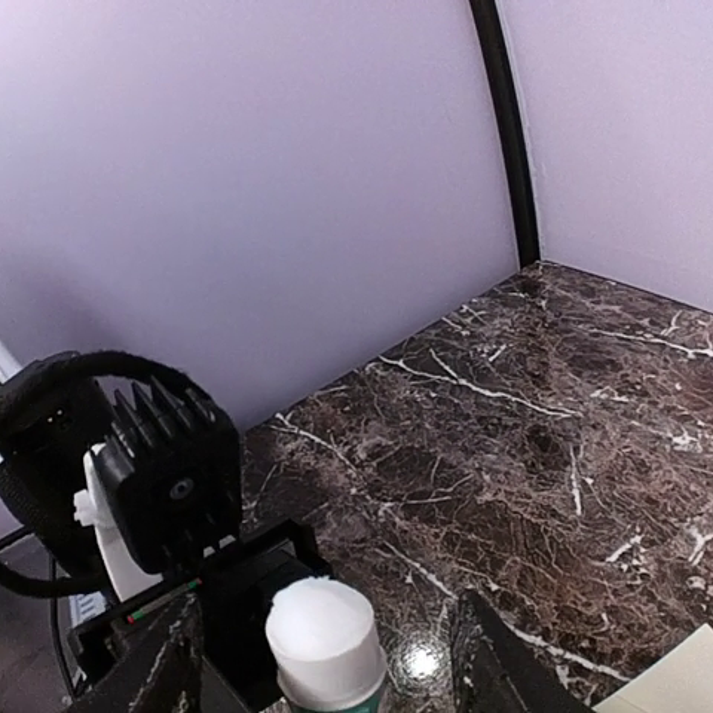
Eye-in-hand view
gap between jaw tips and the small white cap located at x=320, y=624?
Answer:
1.0 centimeters.
